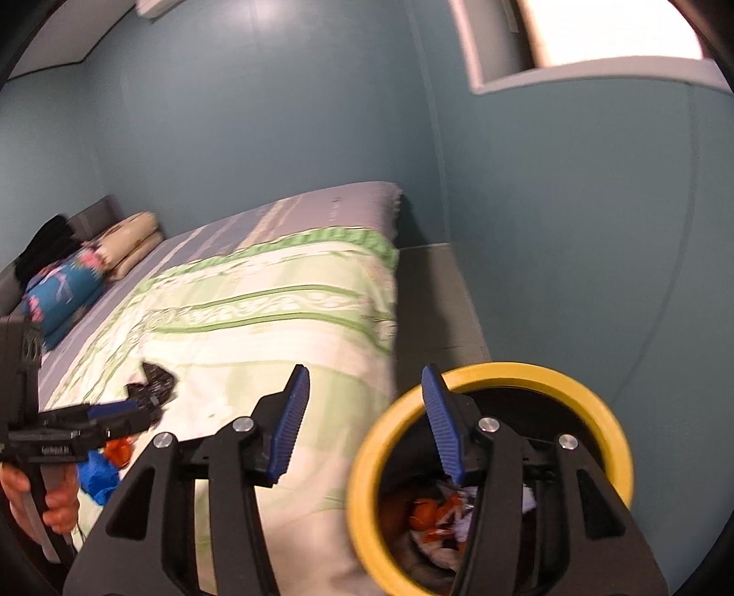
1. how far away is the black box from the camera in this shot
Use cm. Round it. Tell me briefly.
I can't spot any black box.
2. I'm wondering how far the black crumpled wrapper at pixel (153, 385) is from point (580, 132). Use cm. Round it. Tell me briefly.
That's roughly 74 cm.
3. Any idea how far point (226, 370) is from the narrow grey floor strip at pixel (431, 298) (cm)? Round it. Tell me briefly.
Close to 104 cm.
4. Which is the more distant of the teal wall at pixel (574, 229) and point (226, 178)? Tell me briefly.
Point (226, 178) sits farther back.
